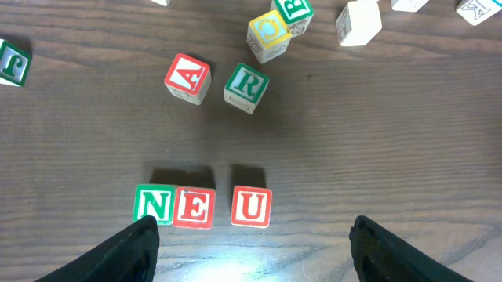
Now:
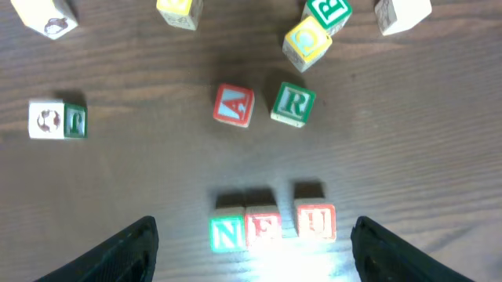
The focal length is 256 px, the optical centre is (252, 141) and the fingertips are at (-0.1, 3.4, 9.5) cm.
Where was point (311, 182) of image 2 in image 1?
[254, 170]
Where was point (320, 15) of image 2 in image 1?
[284, 10]
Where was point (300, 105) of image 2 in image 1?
[252, 86]
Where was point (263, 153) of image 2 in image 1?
[210, 133]
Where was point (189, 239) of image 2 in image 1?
[114, 212]
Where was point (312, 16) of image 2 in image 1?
[277, 10]
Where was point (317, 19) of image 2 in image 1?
[280, 14]
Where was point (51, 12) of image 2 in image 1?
out of view
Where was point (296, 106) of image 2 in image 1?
[248, 87]
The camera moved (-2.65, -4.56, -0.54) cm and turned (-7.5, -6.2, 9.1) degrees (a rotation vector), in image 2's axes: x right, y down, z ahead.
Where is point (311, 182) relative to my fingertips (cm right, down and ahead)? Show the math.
In image 1: (254, 170)
Lens distortion: small
Corrected for the turn = (254, 170) rotated by (7.5, 6.2, -9.1) degrees = (284, 134)
Shift in y = 134 - 182 = -48 px
Pixels from centre = 134 - 141 = -7 px
Depth = (focal length * move down - pixels from centre * move ahead) / shift = (256 * (-4.56) - (-7) * (-0.54)) / (-48) = (-1167.36 - 3.78) / (-48) = -1171.14 / (-48) = 24.4 cm
Right of the camera = (x - centre x) * depth / focal length = (311 - 252) * 24.4 / 256 = 5.6 cm
Down from the camera = (y - centre y) * depth / focal length = (182 - 141) * 24.4 / 256 = 3.9 cm
Offset = (right, down, depth) - fingertips = (5.6, 3.9, 24.4) - (-0.1, 3.4, 9.5) = (5.7, 0.5, 14.9) cm
If I closed now, would that point be between the fingertips? no
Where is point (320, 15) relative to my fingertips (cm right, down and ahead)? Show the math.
In image 1: (284, 10)
Lens distortion: small
Corrected for the turn = (284, 10) rotated by (7.5, 6.2, -9.1) degrees = (290, -44)
Shift in y = -44 - 15 = -59 px
Pixels from centre = -44 - 141 = -185 px
Depth = (focal length * move down - pixels from centre * move ahead) / shift = (256 * (-4.56) - (-185) * (-0.54)) / (-59) = (-1167.36 - 99.9) / (-59) = -1267.26 / (-59) = 21.5 cm
Right of the camera = (x - centre x) * depth / focal length = (320 - 252) * 21.5 / 256 = 5.7 cm
Down from the camera = (y - centre y) * depth / focal length = (15 - 141) * 21.5 / 256 = -10.6 cm
Offset = (right, down, depth) - fingertips = (5.7, -10.6, 21.5) - (-0.1, 3.4, 9.5) = (5.8, -14.0, 12.0) cm
If I closed now, would that point be between the fingertips? no
